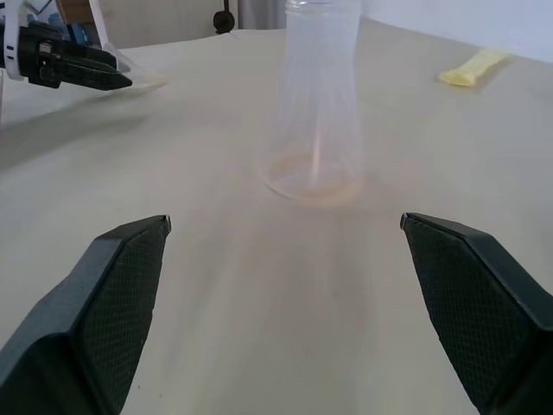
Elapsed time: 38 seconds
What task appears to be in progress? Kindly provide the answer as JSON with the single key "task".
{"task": "possibly approaching a clear container on a table in order to grasp it"}

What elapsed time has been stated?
The stated elapsed time is 38 seconds.

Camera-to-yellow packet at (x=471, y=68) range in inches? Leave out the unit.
19.8

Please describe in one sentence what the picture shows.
The picture shows two dark gripper fingers over a pale tabletop on which stands a clear, cylindrical container, with a small yellow packet at the upper right and part of another black gripper at the upper left.

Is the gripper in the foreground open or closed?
The gripper is open.

